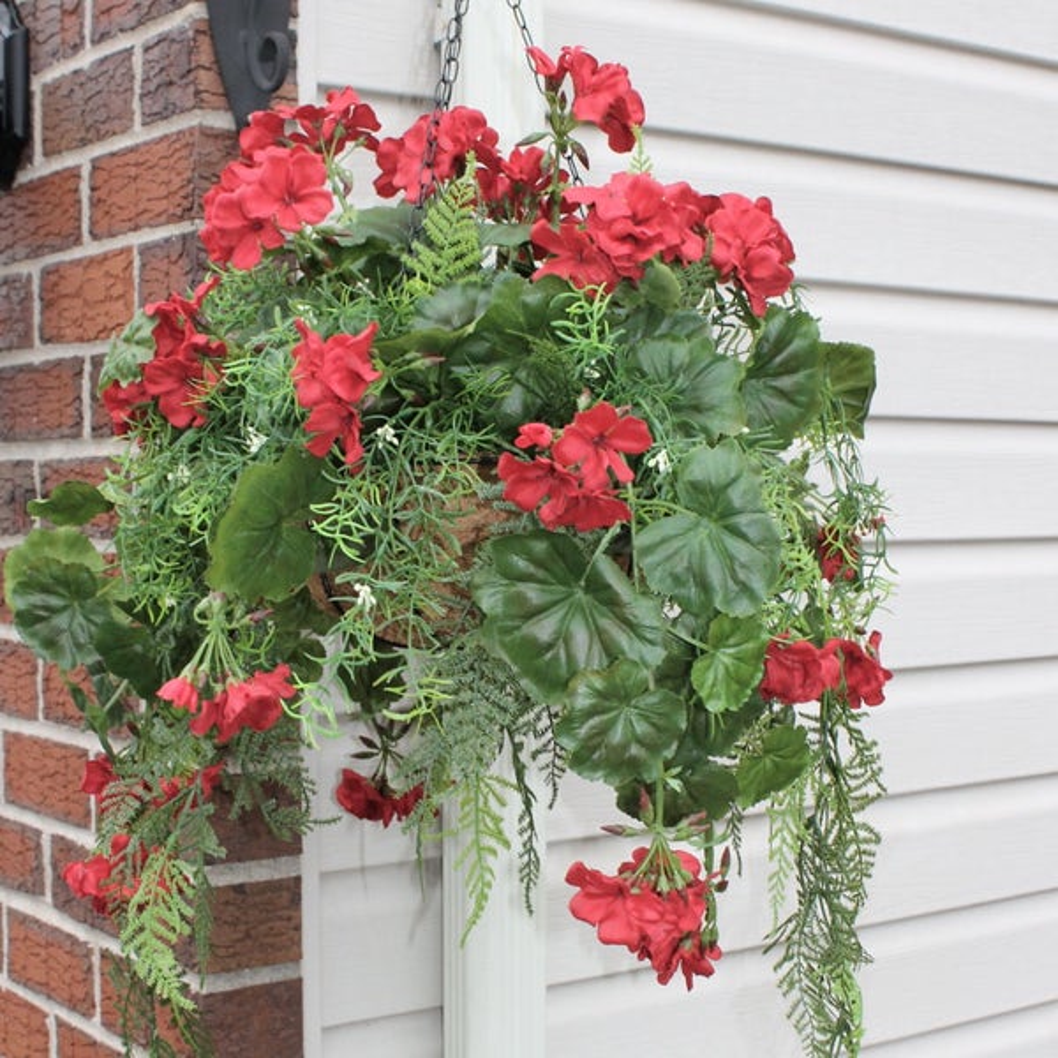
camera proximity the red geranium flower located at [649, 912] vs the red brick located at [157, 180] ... The red geranium flower
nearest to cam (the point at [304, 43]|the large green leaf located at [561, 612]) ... The large green leaf located at [561, 612]
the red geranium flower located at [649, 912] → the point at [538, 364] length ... 1.0 ft
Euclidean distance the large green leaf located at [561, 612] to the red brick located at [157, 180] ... 1.7 ft
